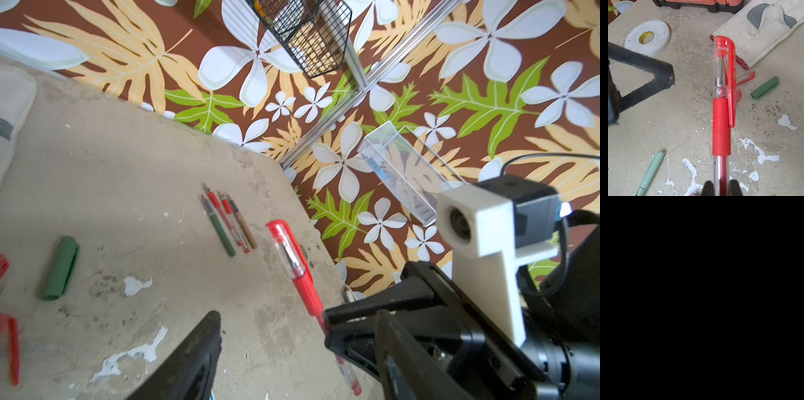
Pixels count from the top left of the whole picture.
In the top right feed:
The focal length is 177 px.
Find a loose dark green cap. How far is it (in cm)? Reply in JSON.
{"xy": [764, 88], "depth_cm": 32.2}
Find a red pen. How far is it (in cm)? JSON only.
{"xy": [721, 125], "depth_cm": 9.6}
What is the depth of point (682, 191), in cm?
28.1
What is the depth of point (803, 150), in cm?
27.2
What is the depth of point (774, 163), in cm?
27.3
